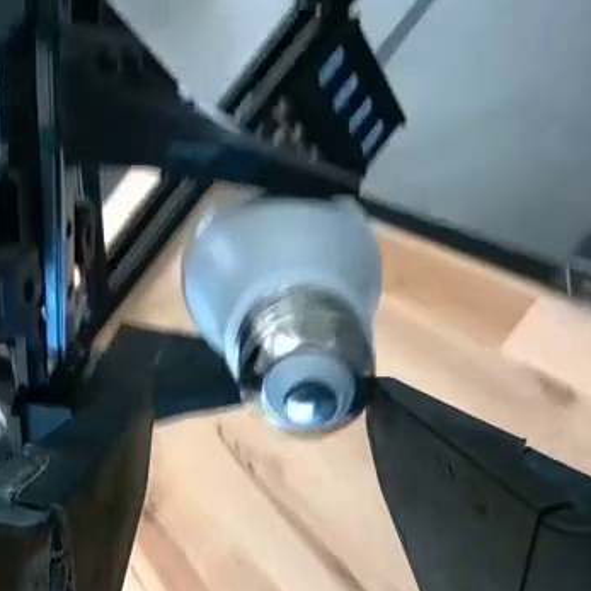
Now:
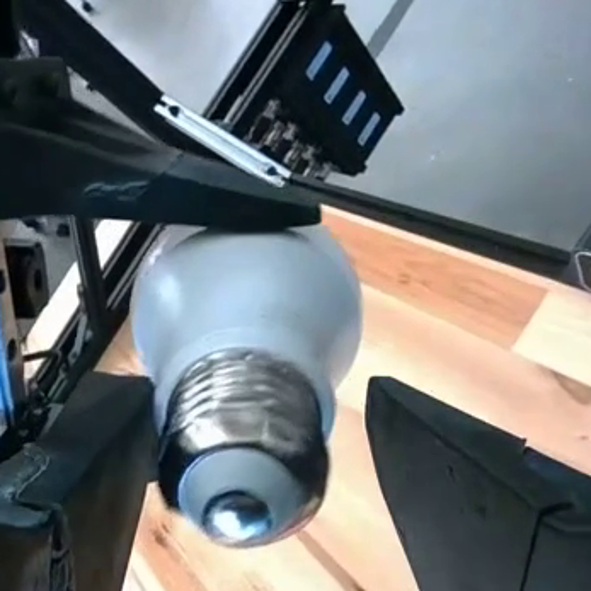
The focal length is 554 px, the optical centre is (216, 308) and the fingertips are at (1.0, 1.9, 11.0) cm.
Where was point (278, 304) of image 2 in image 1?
[323, 256]
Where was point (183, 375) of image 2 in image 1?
[257, 302]
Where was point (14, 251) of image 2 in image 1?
[76, 208]
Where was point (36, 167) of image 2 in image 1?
[134, 125]
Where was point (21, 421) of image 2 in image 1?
[70, 358]
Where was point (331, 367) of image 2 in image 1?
[367, 309]
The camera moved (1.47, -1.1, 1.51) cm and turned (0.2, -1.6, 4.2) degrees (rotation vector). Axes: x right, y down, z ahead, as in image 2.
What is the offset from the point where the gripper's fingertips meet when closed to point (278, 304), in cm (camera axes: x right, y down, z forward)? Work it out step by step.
Match in image 1: (323, 256)
Lens distortion: small
Without the rotation = (323, 256) rotated by (-0.2, 1.6, -4.2) degrees = (335, 249)
Shift in x = 335 − 278 = 57 px
Pixels from centre = 335 − 216 = 119 px
Depth = (focal length × move right − pixels from centre × move ahead) / shift = (554 × 1.47 − 119 × 1.51) / 57 = (814.38 − 179.69) / 57 = 634.69 / 57 = 11.1 cm
Right of the camera = (x − centre x) × depth / focal length = (278 − 216) × 11.1 / 554 = 1.2 cm
Down from the camera = (y − centre y) × depth / focal length = (304 − 308) × 11.1 / 554 = -0.1 cm
From the fingertips = (right, down, depth) − fingertips = (1.2, -0.1, 11.1) − (1.0, 1.9, 11.0) = (0.2, -2.0, 0.1) cm
Would closing now pinch that exact spot? no
